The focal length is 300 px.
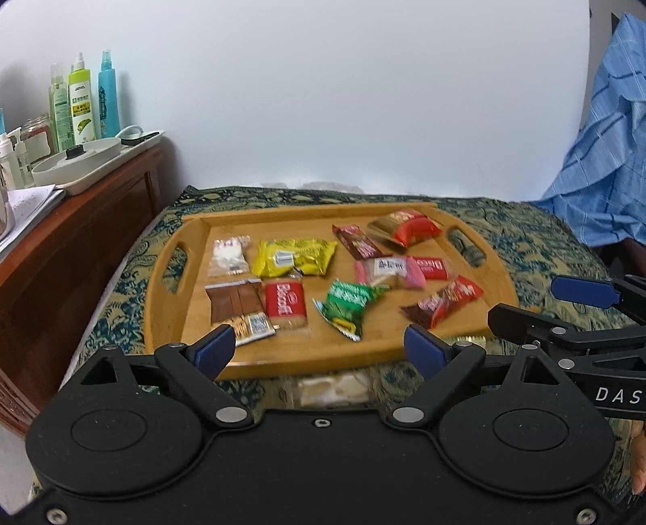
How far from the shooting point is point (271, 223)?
0.406 meters

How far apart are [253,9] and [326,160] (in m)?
0.348

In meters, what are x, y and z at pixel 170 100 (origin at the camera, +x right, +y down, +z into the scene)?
(-0.304, -0.310, 0.491)

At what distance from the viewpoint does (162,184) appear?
584 millimetres

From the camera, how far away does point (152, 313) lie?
8.68 inches

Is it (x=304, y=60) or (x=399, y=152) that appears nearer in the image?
(x=304, y=60)

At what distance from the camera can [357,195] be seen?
555 millimetres

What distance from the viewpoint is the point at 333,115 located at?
1.767 ft

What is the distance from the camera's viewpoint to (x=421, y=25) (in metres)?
0.436

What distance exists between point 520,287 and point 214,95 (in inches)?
23.66

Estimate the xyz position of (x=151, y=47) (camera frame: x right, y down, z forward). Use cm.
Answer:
(-34.0, -41.5, 42.1)

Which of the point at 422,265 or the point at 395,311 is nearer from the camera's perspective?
the point at 395,311

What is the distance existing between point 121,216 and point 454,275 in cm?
46.1

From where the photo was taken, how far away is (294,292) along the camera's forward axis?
0.276 m

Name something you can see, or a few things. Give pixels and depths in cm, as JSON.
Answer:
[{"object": "yellow packet", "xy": [294, 257], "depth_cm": 29.3}, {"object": "red-brown bar", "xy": [444, 301], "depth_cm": 25.7}, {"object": "wooden tray", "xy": [307, 210], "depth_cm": 40.9}, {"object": "dark wooden cabinet", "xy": [80, 242], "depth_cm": 28.2}]

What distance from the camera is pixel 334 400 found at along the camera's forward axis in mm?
190

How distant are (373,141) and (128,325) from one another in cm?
52.8
